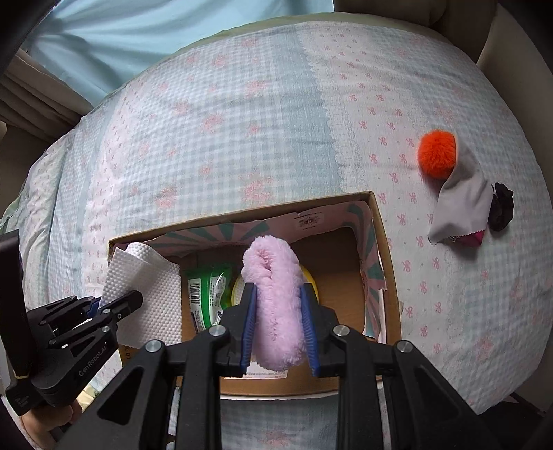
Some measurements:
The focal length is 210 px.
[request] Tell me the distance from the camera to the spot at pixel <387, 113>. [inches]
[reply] 10.6
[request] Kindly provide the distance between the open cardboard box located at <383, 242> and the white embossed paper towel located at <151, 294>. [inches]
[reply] 9.0
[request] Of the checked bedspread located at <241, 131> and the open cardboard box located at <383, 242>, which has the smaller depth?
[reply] open cardboard box
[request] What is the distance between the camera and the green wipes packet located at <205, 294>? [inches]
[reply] 9.6
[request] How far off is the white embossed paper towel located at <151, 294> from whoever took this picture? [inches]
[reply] 7.5
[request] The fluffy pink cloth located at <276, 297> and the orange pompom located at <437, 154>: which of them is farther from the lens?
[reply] orange pompom
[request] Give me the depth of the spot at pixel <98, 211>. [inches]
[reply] 14.7
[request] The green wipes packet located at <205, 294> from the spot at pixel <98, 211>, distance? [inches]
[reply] 15.2
